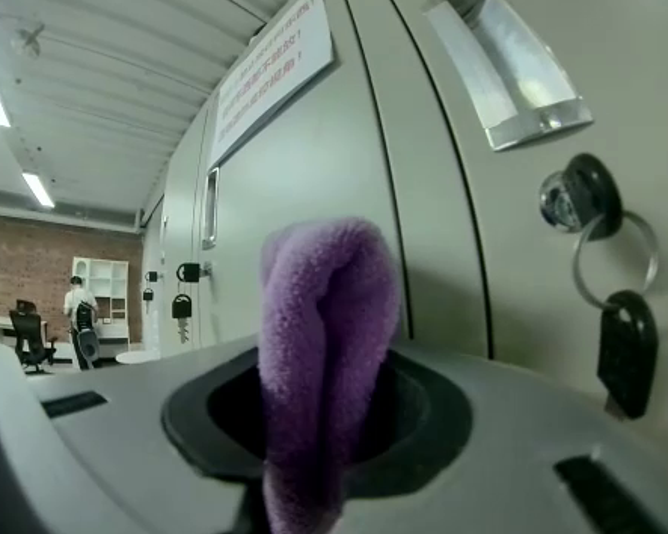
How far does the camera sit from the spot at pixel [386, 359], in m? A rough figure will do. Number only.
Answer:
0.09
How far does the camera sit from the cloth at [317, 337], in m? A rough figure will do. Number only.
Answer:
0.08
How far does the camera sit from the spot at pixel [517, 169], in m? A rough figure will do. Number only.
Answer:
0.07
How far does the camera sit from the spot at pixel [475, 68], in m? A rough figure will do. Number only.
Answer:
0.07
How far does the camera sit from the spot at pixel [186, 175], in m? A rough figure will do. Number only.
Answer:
0.34
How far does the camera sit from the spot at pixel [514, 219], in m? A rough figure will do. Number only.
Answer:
0.07
